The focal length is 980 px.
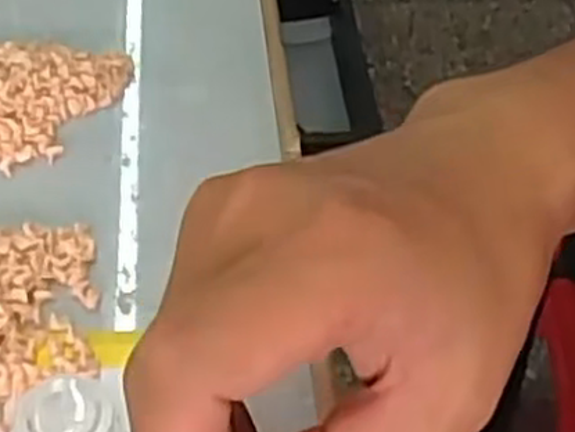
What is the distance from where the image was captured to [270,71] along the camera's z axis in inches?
17.81

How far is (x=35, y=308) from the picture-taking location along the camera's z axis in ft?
1.131

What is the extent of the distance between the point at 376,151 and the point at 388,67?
4.291 feet

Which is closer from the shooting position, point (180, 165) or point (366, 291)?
point (366, 291)

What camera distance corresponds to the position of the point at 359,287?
8.40 inches

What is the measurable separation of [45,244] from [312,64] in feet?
3.919

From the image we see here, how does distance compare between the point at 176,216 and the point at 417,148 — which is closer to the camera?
the point at 417,148

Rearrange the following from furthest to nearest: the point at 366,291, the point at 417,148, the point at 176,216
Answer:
the point at 176,216, the point at 417,148, the point at 366,291

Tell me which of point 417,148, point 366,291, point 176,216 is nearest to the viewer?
point 366,291

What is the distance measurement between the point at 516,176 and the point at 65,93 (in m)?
0.220

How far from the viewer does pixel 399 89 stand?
60.09 inches

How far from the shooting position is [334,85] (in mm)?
1513

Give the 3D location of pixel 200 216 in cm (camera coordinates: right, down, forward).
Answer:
(-2.2, 0.0, 24.5)

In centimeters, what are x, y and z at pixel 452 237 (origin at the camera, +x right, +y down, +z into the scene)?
(3.9, 0.5, 23.6)

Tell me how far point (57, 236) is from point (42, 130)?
6.0cm

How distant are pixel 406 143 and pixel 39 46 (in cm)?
21.3

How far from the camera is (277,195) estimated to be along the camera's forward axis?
0.739ft

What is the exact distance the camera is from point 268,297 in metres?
0.208

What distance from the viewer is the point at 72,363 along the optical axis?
331 millimetres

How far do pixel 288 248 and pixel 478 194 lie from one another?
0.060 m

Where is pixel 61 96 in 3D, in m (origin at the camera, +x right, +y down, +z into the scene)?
(-0.096, -0.051, 0.410)

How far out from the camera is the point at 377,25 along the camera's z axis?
5.307 ft
